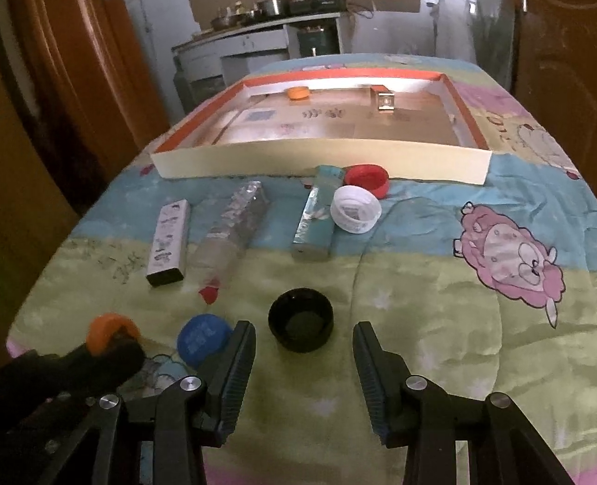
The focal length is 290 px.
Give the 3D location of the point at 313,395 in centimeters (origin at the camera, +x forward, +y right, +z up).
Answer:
(11.2, 0.6, -6.7)

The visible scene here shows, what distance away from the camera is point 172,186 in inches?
10.02

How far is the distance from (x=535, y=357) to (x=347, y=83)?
1.253 ft

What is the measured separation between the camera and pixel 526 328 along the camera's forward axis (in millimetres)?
107

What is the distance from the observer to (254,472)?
90 mm

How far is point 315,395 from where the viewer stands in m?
0.112

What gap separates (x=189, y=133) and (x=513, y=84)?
1.276 m

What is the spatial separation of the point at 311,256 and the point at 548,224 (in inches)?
6.83

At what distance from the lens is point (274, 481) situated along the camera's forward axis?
8.7cm

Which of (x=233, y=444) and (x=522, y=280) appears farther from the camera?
(x=522, y=280)

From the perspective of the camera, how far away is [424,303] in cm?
13.1

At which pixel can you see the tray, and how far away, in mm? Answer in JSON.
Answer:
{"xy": [320, 159], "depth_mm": 209}

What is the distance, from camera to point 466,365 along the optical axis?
0.105m

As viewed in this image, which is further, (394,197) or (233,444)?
(394,197)

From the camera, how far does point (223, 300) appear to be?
15.7 centimetres

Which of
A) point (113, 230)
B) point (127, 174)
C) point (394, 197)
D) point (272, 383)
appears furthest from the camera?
point (127, 174)

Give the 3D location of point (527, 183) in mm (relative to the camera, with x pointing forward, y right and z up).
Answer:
(178, 189, 52)

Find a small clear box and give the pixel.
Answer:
(385, 102)

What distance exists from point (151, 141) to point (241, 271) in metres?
0.315
